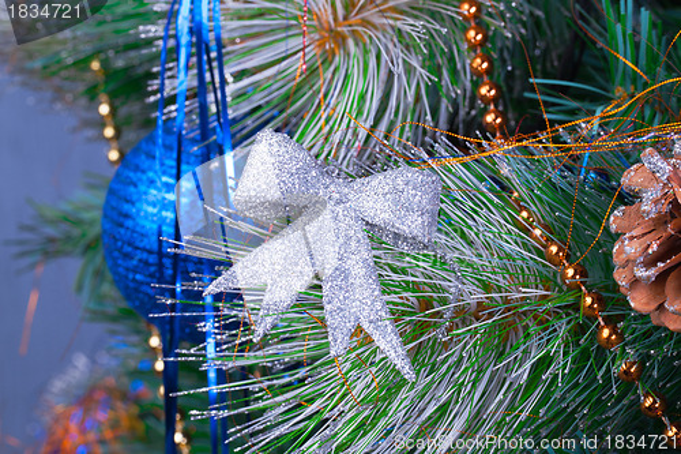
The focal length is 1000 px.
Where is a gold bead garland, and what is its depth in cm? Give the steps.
Location: (595, 312)
Edges: (514, 192), (680, 446)
Size in the image = sqrt((680 - 514)**2 + (446 - 192)**2) = 303 px
Real size ~ 11.0 cm
Depth = focal length * real size / size in the image = 1000 * 11.0 / 303 = 36.3 cm
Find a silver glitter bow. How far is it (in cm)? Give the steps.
Location: (328, 237)
Edges: (249, 158), (413, 371)
Size in the image = sqrt((413 - 249)**2 + (371 - 158)**2) = 269 px
Real size ~ 9.5 cm
Depth = focal length * real size / size in the image = 1000 * 9.5 / 269 = 35.3 cm
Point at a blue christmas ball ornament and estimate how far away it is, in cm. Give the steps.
Location: (146, 229)
Edges: (146, 137), (162, 330)
Size in the image = sqrt((162 - 146)**2 + (330 - 137)**2) = 194 px
Real size ~ 8.5 cm
Depth = focal length * real size / size in the image = 1000 * 8.5 / 194 = 43.8 cm
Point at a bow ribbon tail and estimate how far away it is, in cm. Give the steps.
Location: (360, 295)
Edges: (337, 217), (407, 379)
Size in the image = sqrt((407 - 337)**2 + (379 - 217)**2) = 176 px
Real size ~ 6.2 cm
Depth = focal length * real size / size in the image = 1000 * 6.2 / 176 = 35.2 cm
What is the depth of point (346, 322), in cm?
34.8
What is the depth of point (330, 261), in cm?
35.0
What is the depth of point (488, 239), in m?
0.379
